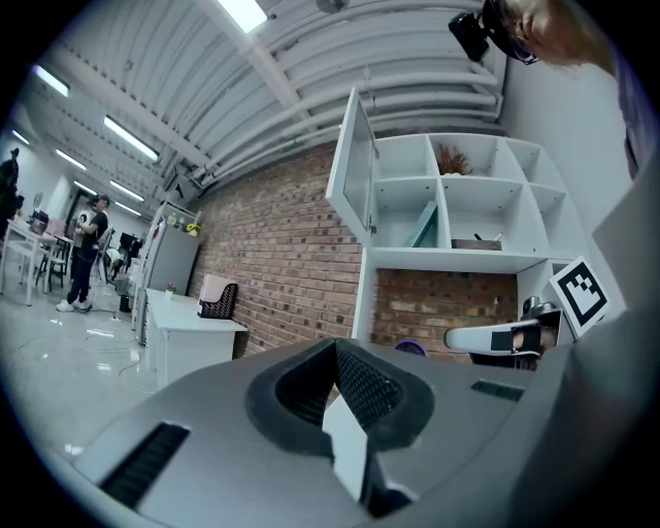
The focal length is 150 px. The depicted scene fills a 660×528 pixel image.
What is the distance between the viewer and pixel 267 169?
163.5cm

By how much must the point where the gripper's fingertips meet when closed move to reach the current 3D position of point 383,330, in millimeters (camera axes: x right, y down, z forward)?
(243, 288, 605)

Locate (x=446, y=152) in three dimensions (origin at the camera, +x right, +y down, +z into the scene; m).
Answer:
(0.517, -0.500, 0.529)

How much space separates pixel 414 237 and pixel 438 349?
0.53 metres

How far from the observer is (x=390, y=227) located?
786mm

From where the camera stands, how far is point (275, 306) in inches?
39.65

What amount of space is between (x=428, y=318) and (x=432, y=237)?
15.32 inches

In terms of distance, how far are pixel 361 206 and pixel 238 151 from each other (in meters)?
2.14

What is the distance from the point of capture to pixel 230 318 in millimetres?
1141

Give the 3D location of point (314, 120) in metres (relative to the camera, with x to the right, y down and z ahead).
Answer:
(-0.165, -1.269, 1.107)

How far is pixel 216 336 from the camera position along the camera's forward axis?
0.81m

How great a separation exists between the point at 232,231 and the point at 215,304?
2.787 ft

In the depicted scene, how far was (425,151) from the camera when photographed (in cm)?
66.6

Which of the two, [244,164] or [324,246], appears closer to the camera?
[324,246]

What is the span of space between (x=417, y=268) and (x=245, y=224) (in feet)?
5.03

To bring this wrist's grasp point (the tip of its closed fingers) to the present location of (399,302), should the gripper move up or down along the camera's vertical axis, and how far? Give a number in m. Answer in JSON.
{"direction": "down", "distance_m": 0.150}

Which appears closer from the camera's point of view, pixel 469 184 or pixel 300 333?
pixel 469 184

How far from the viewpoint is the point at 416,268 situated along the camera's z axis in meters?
0.67

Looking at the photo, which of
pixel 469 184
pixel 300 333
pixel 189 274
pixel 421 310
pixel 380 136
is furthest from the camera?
pixel 189 274

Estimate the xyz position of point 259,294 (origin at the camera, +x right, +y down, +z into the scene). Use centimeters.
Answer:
(-55.0, 24.8, 109.8)

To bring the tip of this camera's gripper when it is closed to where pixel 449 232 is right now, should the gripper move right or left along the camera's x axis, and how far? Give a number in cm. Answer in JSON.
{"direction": "right", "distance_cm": 38.4}

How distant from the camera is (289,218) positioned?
120.0 cm

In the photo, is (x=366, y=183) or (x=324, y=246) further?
(x=324, y=246)

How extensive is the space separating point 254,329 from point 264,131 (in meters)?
1.97

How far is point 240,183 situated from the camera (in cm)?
183.5

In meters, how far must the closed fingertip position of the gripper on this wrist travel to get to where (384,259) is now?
0.55

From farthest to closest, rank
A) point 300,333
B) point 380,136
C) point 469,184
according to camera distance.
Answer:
point 380,136
point 300,333
point 469,184
